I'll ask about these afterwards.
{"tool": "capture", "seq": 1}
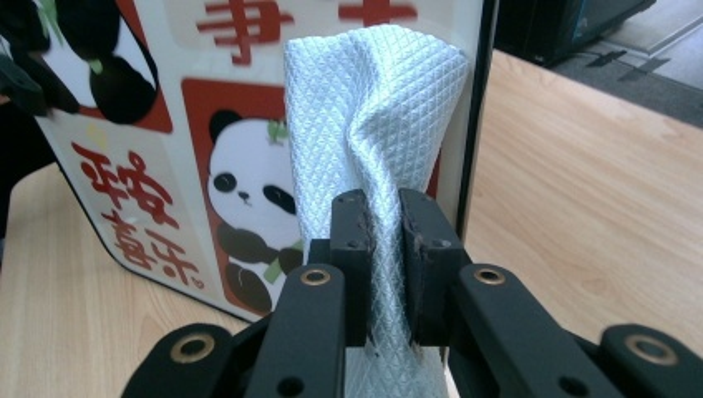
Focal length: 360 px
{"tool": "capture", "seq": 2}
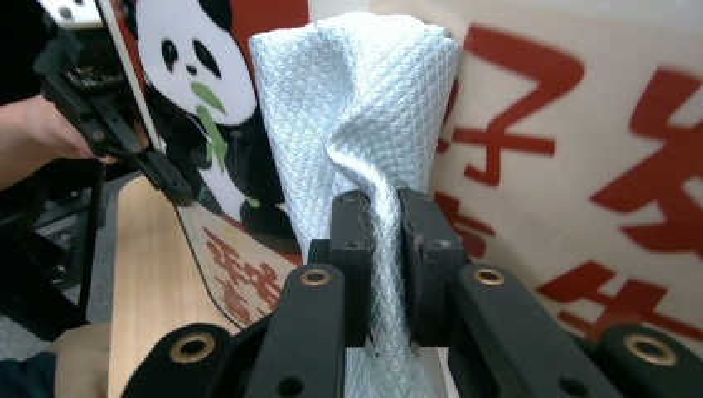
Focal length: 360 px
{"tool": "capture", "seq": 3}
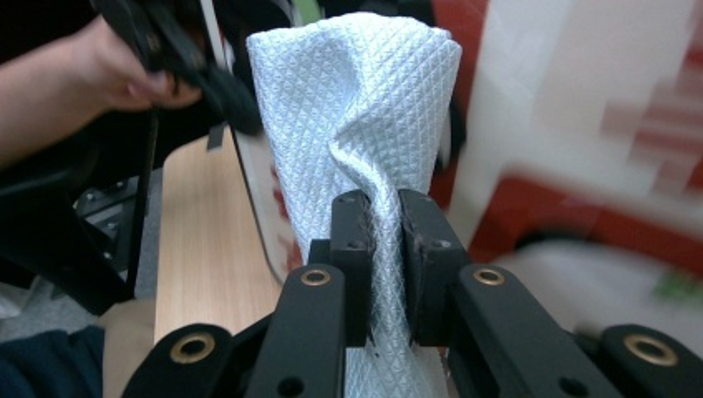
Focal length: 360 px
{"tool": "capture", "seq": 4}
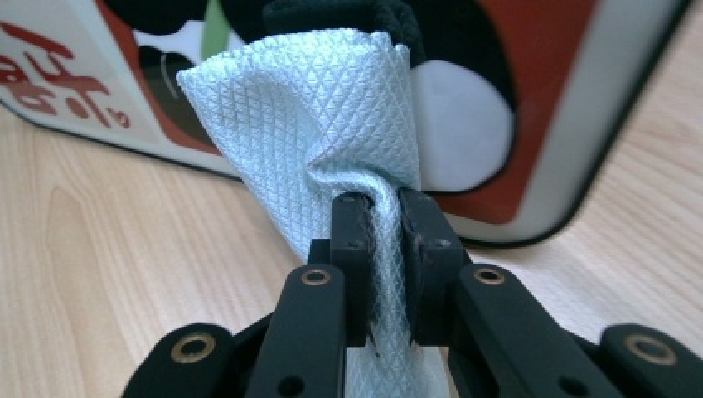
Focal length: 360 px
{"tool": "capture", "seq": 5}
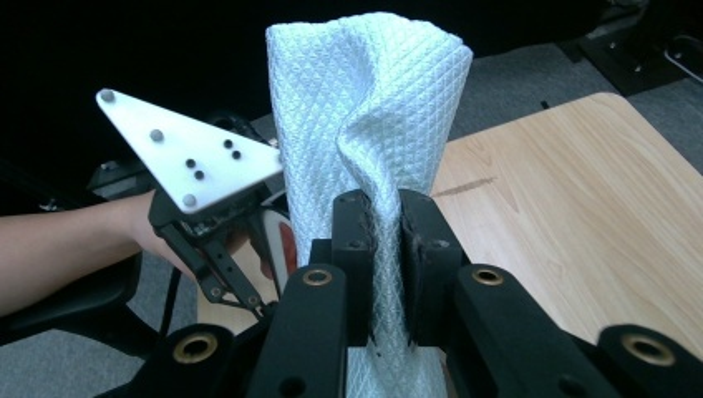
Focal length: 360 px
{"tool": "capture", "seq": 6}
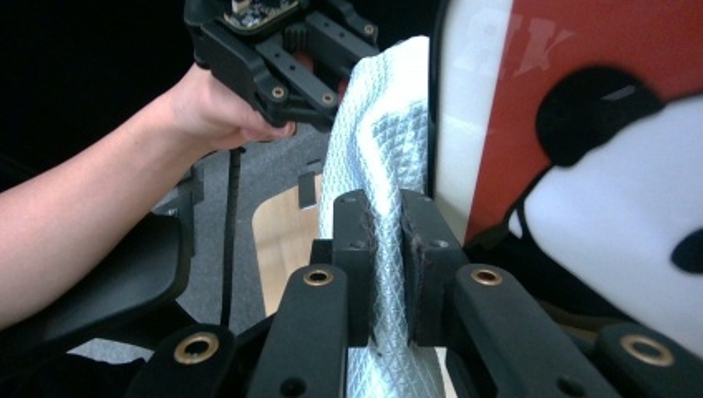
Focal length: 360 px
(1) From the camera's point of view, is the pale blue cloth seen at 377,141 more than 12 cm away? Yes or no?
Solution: No.
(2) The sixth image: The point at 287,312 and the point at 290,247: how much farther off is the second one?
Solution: 32.5 cm.
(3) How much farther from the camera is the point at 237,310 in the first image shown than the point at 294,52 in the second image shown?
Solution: 17.1 cm.
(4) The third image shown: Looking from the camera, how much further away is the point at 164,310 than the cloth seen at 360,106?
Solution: 23.7 cm.
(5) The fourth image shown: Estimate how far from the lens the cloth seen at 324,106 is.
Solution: 8.8 cm.
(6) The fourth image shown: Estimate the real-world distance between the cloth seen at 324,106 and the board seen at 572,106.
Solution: 5.7 cm.
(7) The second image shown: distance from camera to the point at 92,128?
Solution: 22.9 cm.
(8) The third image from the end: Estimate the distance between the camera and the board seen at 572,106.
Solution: 8.1 cm.
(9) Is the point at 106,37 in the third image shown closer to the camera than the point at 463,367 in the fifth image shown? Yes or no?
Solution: No.
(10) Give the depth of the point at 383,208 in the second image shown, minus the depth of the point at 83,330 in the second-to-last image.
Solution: -36.0 cm.
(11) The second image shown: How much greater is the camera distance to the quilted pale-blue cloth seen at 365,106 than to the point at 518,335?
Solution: 2.9 cm.
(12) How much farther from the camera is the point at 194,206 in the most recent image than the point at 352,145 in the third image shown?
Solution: 128.0 cm.
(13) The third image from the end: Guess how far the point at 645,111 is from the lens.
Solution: 13.2 cm.
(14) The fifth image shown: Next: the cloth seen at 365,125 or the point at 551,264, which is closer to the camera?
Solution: The cloth seen at 365,125.
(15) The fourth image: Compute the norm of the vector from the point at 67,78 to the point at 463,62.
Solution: 17.1 cm.
